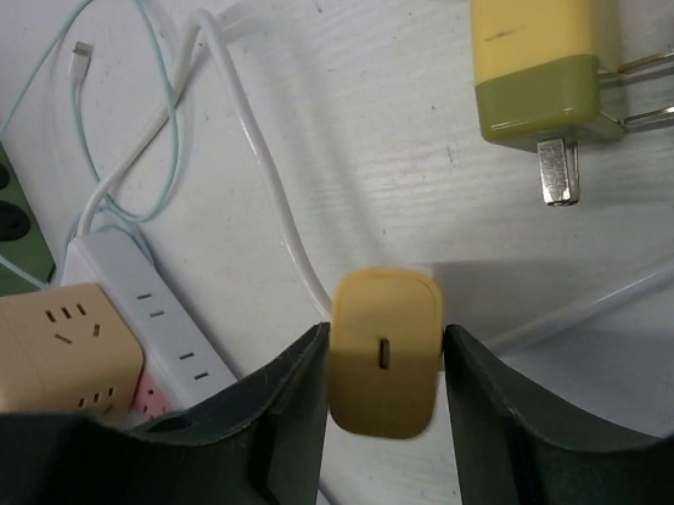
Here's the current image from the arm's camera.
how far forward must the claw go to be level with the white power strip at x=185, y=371 I'd say 2.4 cm.
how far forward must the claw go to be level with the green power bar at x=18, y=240 I'd say 16.1 cm.
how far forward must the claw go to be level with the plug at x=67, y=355 I'd say 2.0 cm.
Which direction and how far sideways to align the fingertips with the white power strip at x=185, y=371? It comes to 9.2 cm left.
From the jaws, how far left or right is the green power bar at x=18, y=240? Roughly 27.2 cm left for the green power bar at x=18, y=240.
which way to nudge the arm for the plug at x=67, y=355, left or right Looks like left.
